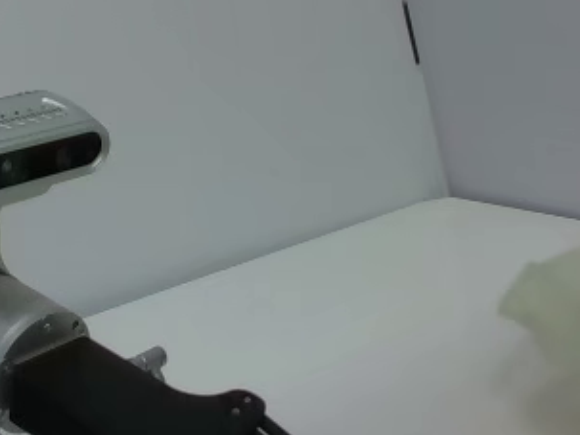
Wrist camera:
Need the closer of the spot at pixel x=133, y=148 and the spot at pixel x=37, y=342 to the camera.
The spot at pixel x=37, y=342

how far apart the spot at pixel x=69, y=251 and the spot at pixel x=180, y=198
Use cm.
Around 10.1 cm

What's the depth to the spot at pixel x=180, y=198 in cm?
Around 94.9 cm

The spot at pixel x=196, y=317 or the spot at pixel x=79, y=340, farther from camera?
The spot at pixel x=196, y=317

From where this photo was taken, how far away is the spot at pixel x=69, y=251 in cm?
Around 91.8 cm

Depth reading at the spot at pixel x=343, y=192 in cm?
Around 100.7 cm

